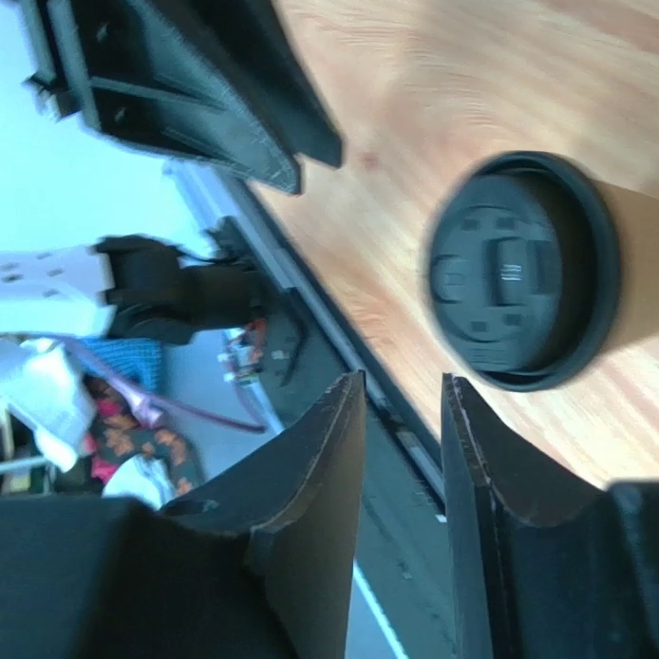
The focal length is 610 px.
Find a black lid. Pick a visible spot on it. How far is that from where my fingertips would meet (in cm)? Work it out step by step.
Where the fingertips would meet: pixel (400, 385), depth ≈ 14.9 cm
Black lid: pixel (526, 258), depth ≈ 20.6 cm
Ahead = object depth − fingertip depth = 20.6 − 14.9 = 5.7 cm
Right of the fingertips ≈ 4.2 cm
Down from the fingertips ≈ -3.6 cm
Straight-line distance = √(ahead² + right² + down²) = √(5.7² + 4.2² + (-3.6)²) = 7.9 cm
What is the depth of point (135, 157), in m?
0.788
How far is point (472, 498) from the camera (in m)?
0.076
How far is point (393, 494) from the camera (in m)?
0.451
